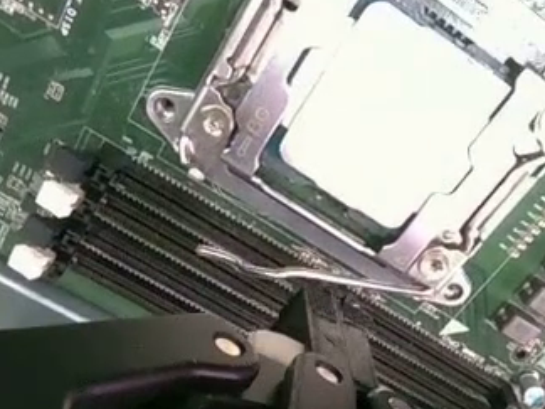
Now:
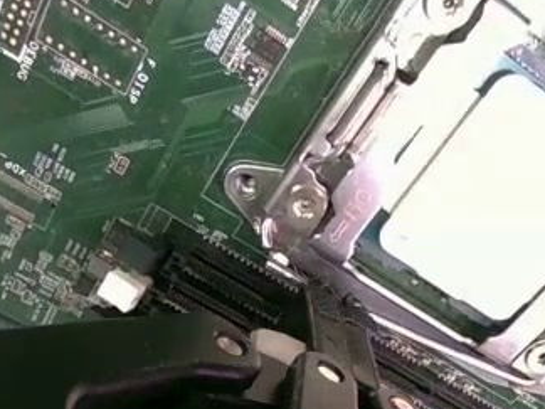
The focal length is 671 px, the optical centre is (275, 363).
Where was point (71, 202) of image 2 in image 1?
[16, 127]
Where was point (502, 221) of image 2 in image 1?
[384, 135]
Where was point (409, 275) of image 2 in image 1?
[313, 190]
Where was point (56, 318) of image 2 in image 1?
[8, 241]
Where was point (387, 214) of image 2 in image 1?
[285, 129]
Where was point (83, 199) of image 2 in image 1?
[26, 124]
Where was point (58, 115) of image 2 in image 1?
[0, 46]
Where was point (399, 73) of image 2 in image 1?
[284, 2]
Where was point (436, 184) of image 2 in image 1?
[324, 102]
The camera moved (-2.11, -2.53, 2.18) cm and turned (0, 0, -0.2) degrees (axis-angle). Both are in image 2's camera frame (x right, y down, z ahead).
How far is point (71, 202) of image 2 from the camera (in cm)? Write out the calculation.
In image 1: (16, 127)
Lens distortion: small
With the camera's turn undone = (16, 127) rotated by (0, 0, 0.2) degrees = (17, 126)
Shift in y = 126 − 202 = -76 px
Pixels from centre = 126 − 363 = -237 px
Depth = (focal length × move down − pixels from centre × move ahead) ÷ shift = (671 × (-2.53) − (-237) × 2.18) ÷ (-76) = (-1697.63 − (-516.66)) ÷ (-76) = -1180.97 ÷ (-76) = 15.5 cm
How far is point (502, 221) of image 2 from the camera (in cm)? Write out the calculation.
In image 1: (384, 135)
Lens distortion: small
With the camera's turn undone = (384, 135) rotated by (0, 0, 0.2) degrees = (385, 135)
Shift in x = 385 − 502 = -117 px
Pixels from centre = 385 − 275 = 110 px
Depth = (focal length × move right − pixels from centre × move ahead) ÷ shift = (671 × (-2.11) − 110 × 2.18) ÷ (-117) = (-1415.81 − 239.8) ÷ (-117) = -1655.61 ÷ (-117) = 14.2 cm
